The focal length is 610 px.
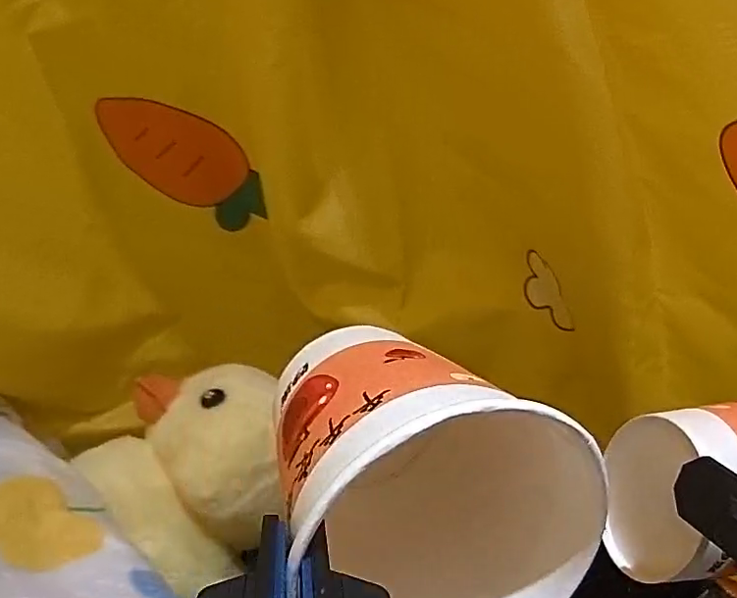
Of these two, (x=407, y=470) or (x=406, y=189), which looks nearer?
(x=407, y=470)

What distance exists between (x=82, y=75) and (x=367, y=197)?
236mm

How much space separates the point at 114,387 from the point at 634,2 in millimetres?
496

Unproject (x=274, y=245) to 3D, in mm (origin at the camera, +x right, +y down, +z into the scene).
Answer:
(-73, -43, 464)

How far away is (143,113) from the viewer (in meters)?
0.416

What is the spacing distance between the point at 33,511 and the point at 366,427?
0.919 feet

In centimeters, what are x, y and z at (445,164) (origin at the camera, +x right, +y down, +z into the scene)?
(5.7, -9.9, 42.7)

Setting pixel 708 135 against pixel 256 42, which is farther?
pixel 256 42

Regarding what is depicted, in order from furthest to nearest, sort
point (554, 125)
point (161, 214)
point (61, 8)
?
point (161, 214)
point (61, 8)
point (554, 125)

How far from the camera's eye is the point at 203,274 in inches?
20.16

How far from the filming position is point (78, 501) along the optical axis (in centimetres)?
31.8

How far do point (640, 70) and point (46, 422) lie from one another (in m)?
0.508

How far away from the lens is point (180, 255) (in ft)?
1.633

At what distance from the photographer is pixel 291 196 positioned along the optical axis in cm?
42.9

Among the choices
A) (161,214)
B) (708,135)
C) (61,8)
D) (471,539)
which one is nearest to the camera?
(471,539)

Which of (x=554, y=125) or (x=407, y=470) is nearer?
(x=407, y=470)

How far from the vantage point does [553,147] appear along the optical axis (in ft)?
1.116

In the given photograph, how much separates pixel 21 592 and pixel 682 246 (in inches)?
16.87

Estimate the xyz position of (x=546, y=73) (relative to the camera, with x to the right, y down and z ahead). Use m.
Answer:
(0.103, -0.130, 0.315)

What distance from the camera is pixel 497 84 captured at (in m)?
0.349

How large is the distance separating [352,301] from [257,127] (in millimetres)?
156

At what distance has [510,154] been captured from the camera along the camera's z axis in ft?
1.227

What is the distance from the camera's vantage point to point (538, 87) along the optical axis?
12.81 inches
